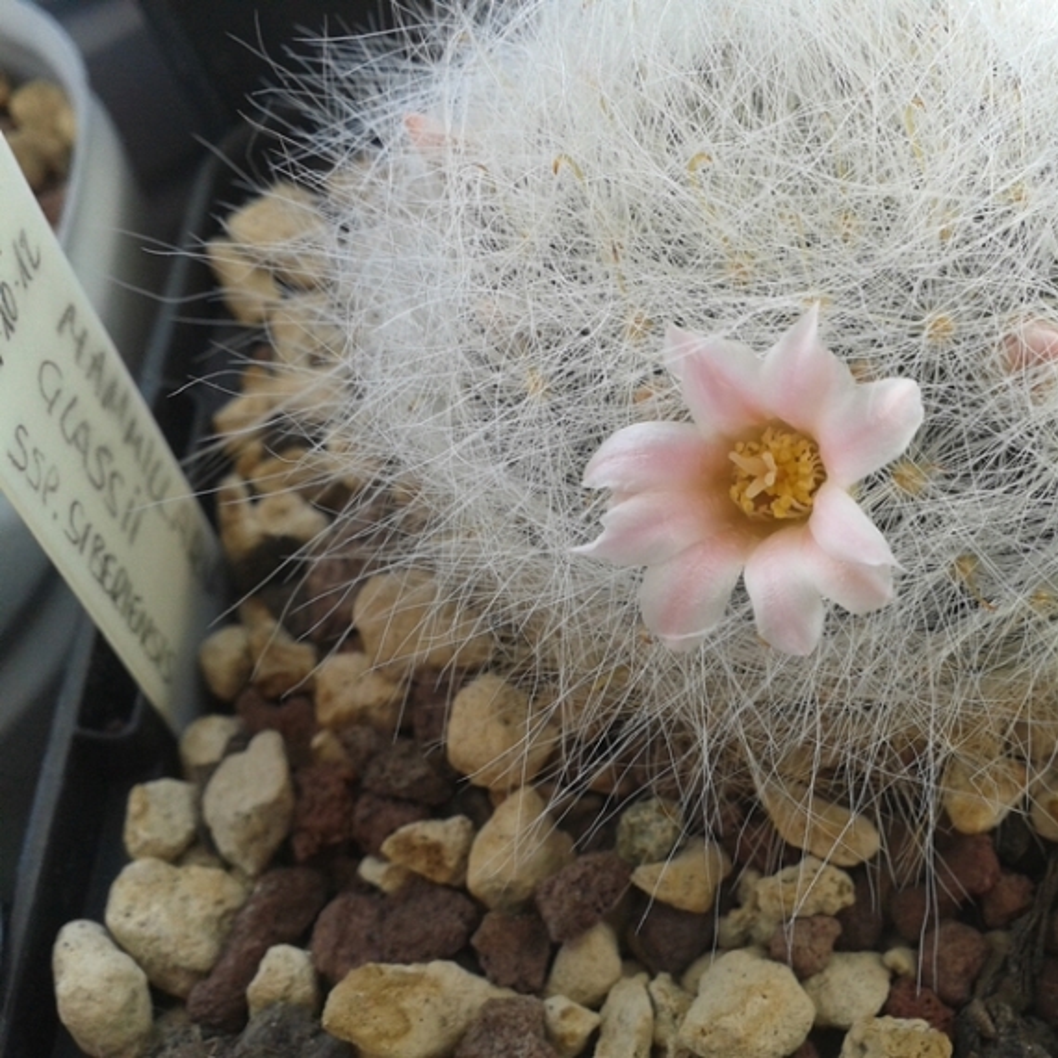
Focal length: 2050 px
the yellow flower center located at [776, 474] z-depth: 10.5 cm.
the pink flower located at [754, 489] span across: 1.6 cm.
